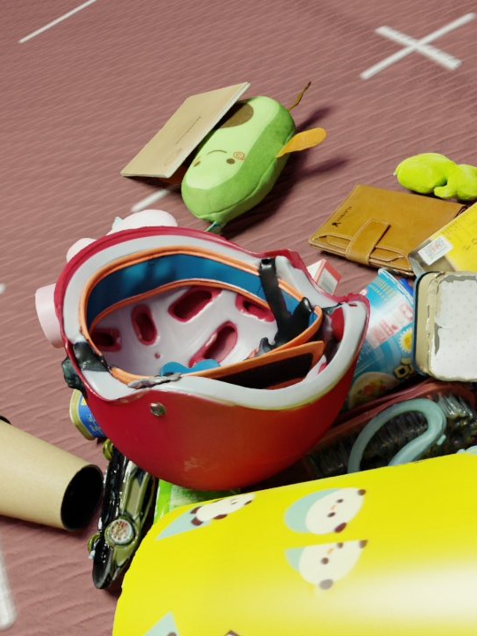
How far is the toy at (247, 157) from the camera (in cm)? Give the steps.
Opposite edges: (185, 205), (309, 82)
True size: about 20.7 cm
Apparent size = sqrt((309 - 185)^2 + (205 - 82)^2) = 175 px
Focal length: about 810 px
Distance from the camera = focal length * true size / apparent size = 810 * 20.7 / 175 = 95.8 cm
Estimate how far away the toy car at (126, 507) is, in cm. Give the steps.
Opposite edges: (122, 453), (100, 589)
True size: about 11.7 cm
Apparent size = sqrt((122 - 100)^2 + (589 - 453)^2) = 138 px
Distance from the camera = focal length * true size / apparent size = 810 * 11.7 / 138 = 68.7 cm
